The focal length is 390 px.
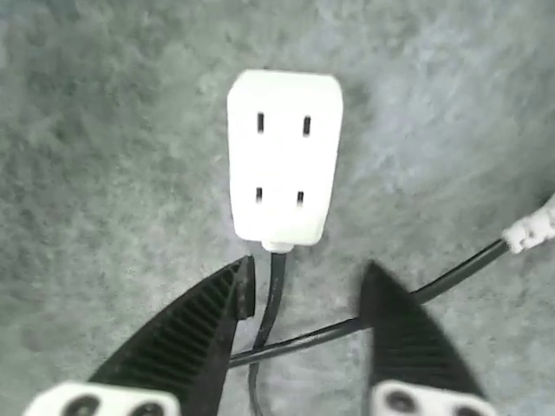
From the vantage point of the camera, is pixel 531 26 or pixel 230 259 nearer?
pixel 531 26

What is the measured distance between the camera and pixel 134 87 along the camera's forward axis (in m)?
0.135

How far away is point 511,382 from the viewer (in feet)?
0.631

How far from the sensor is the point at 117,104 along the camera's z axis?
13.6 centimetres

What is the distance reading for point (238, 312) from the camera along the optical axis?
11.7 cm

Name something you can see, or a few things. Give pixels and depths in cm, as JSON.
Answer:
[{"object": "white outlet socket", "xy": [284, 156], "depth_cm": 12.1}]

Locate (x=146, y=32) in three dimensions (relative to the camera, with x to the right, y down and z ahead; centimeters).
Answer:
(-4.1, -5.6, 12.9)

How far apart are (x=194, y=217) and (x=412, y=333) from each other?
9.2 centimetres

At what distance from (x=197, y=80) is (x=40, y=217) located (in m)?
0.079

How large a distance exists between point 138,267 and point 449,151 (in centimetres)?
13.0

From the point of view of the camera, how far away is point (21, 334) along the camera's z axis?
17.2cm

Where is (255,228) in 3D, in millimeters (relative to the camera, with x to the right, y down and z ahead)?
(-6, 8, 136)

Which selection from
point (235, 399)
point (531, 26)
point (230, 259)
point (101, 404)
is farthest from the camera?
point (235, 399)

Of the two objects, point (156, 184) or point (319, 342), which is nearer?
point (156, 184)

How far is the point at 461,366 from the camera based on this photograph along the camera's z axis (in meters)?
0.085

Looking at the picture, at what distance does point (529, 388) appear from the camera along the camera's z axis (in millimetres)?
195

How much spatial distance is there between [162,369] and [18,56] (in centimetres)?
11.1

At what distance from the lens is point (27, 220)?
0.149m
